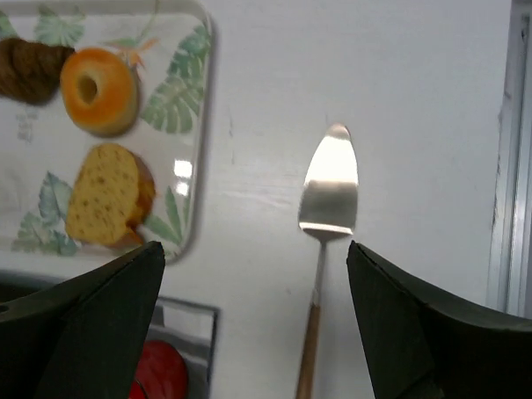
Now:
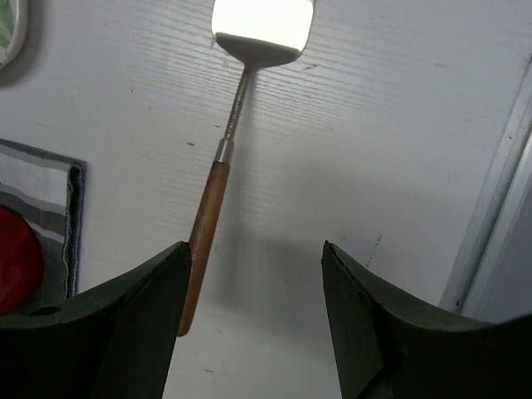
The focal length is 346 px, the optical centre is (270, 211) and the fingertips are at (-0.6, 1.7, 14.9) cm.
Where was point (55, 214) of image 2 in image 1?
[202, 345]
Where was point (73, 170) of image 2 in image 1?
[215, 314]
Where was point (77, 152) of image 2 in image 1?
[215, 302]
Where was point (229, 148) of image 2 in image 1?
[319, 295]
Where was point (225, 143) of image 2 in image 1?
[316, 293]
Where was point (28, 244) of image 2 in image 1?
[180, 369]
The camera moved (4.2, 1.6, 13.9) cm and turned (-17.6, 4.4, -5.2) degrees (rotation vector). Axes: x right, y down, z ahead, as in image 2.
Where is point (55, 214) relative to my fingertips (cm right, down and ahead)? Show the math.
Match in image 1: (202, 345)
Lens distortion: small
Without the rotation = (202, 345) rotated by (17.6, -4.4, 5.2) degrees = (172, 227)
Disparity in x = 172 - 55 = 117 px
Pixels from centre = 172 - 270 = -98 px
Depth = (focal length * move right - pixels from centre * move ahead) / disparity = (346 * 4.2 - (-98) * 13.9) / 117 = (1453.2 - (-1362.2)) / 117 = 2815.4 / 117 = 24.1 cm
Right of the camera ~ -15.2 cm
Down from the camera ~ 0.2 cm
From the fingertips = (right, down, depth) - fingertips = (-15.2, 0.2, 24.1) - (-0.6, 1.7, 14.9) = (-14.6, -1.5, 9.2) cm
Between the fingers? no
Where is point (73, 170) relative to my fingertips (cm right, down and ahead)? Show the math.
Match in image 1: (215, 314)
Lens distortion: small
Without the rotation = (215, 314) rotated by (17.6, -4.4, 5.2) degrees = (186, 199)
Disparity in x = 186 - 73 = 113 px
Pixels from centre = 186 - 270 = -84 px
Depth = (focal length * move right - pixels from centre * move ahead) / disparity = (346 * 4.2 - (-84) * 13.9) / 113 = (1453.2 - (-1167.6)) / 113 = 2620.8 / 113 = 23.2 cm
Right of the camera ~ -13.4 cm
Down from the camera ~ -2.8 cm
From the fingertips = (right, down, depth) - fingertips = (-13.4, -2.8, 23.2) - (-0.6, 1.7, 14.9) = (-12.8, -4.5, 8.3) cm
Between the fingers? no
